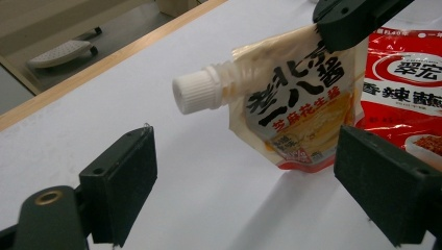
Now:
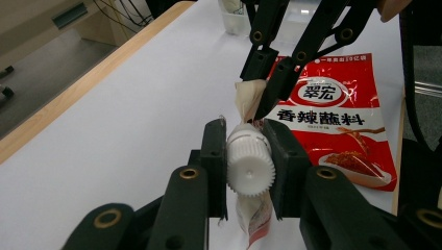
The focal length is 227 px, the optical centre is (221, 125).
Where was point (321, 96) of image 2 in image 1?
[420, 74]
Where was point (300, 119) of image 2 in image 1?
[386, 94]
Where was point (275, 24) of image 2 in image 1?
moved
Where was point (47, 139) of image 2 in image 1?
[116, 73]
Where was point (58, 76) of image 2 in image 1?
hidden
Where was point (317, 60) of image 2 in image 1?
[422, 35]
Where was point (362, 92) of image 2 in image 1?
out of view
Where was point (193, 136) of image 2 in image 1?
hidden
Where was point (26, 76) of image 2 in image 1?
[109, 39]
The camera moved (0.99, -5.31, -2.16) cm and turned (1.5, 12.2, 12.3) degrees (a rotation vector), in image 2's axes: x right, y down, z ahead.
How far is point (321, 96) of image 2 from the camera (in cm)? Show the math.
Same point in image 1: (420, 74)
Lens distortion: small
Corrected for the turn = (420, 74) rotated by (-1.5, -12.2, -12.3) degrees = (334, 56)
Shift in y = 56 − 96 = -40 px
Pixels from centre = 56 − 125 = -69 px
Depth = (focal length × move down − pixels from centre × move ahead) / shift = (227 × (-5.31) − (-69) × (-2.16)) / (-40) = (-1205.37 − 149.04) / (-40) = -1354.41 / (-40) = 33.9 cm
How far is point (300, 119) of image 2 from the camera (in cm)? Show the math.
Same point in image 1: (386, 94)
Lens distortion: small
Corrected for the turn = (386, 94) rotated by (-1.5, -12.2, -12.3) degrees = (313, 78)
Shift in y = 78 − 119 = -41 px
Pixels from centre = 78 − 125 = -47 px
Depth = (focal length × move down − pixels from centre × move ahead) / shift = (227 × (-5.31) − (-47) × (-2.16)) / (-41) = (-1205.37 − 101.52) / (-41) = -1306.89 / (-41) = 31.9 cm
